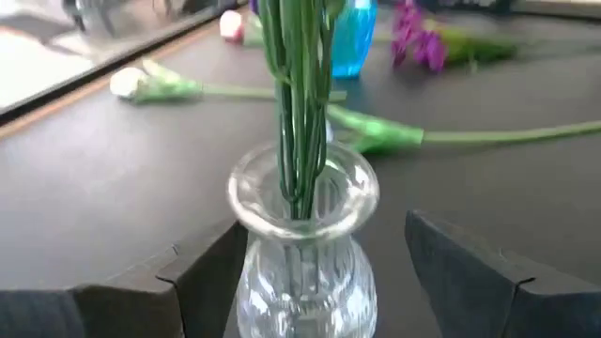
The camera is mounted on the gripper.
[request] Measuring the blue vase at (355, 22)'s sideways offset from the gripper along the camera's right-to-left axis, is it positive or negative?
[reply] negative
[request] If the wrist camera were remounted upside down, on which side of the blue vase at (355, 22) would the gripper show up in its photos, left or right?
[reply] right
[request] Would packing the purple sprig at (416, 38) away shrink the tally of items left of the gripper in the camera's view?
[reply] no
